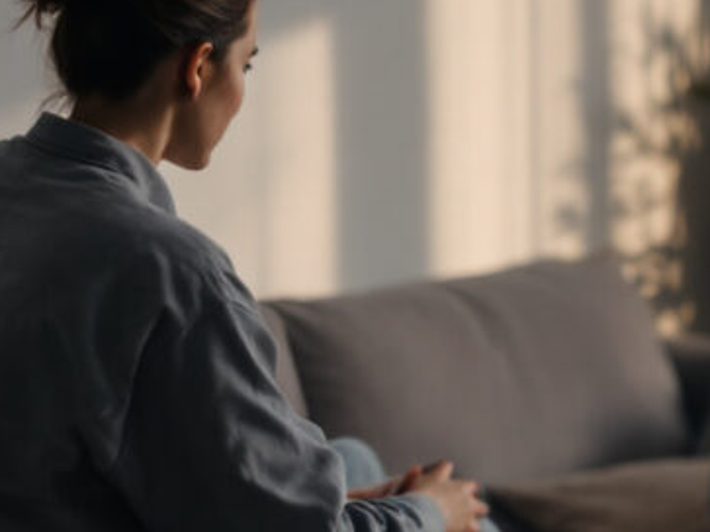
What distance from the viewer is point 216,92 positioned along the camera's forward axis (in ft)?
6.48

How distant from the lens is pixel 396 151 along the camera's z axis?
342 cm

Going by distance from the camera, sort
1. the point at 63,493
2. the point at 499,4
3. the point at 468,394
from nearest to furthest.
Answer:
the point at 63,493 → the point at 468,394 → the point at 499,4

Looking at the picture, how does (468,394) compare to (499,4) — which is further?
(499,4)

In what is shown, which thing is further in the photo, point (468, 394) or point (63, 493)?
point (468, 394)

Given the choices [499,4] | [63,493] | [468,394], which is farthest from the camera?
[499,4]

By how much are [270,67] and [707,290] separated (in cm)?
137

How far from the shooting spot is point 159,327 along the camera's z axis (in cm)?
175

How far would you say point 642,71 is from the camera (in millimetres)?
3947

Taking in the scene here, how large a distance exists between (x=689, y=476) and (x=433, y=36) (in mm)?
1030

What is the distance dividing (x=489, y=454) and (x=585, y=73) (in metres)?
1.22

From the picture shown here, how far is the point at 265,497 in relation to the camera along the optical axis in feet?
5.84

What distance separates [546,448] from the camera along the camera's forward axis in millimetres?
2922

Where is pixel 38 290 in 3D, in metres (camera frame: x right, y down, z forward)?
(-0.27, 0.02, 1.74)

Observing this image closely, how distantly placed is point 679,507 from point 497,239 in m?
1.01

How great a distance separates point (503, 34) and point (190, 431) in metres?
2.00

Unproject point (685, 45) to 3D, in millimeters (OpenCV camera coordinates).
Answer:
(693, -463, 4042)

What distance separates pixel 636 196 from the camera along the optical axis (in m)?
3.96

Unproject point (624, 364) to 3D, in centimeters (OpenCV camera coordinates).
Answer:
(43, 16, 311)

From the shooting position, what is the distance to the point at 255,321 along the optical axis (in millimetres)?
1813

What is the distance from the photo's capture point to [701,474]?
2839mm

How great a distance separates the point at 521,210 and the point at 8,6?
47.7 inches
